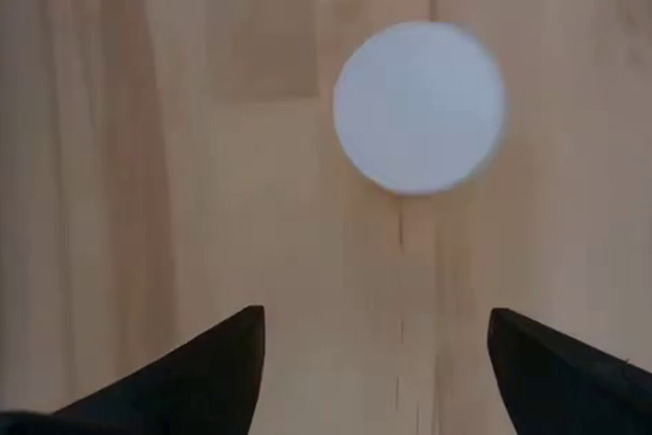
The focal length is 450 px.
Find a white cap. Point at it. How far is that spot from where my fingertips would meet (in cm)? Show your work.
Where the fingertips would meet: pixel (386, 332), depth: about 11.0 cm
White cap: pixel (421, 107), depth: about 11.3 cm
Ahead = object depth - fingertip depth = 11.3 - 11.0 = 0.3 cm
Right of the fingertips: about 0.9 cm
Down from the fingertips: about -5.6 cm
Distance = sqrt(ahead^2 + right^2 + down^2) = sqrt(0.3^2 + 0.9^2 + (-5.6)^2) = 5.7 cm
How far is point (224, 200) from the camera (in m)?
0.19
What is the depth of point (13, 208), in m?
0.19
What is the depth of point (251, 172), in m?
0.18
